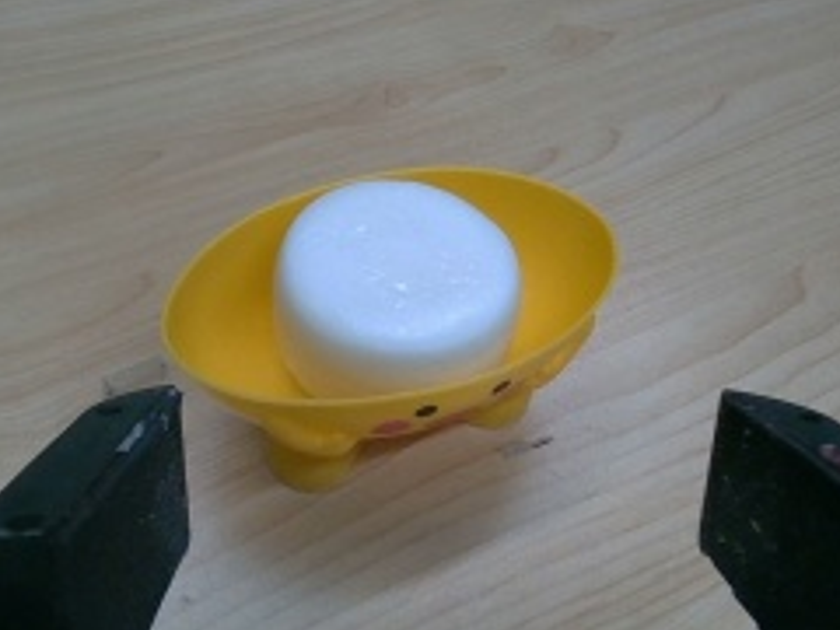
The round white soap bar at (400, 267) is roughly 0.061m across.
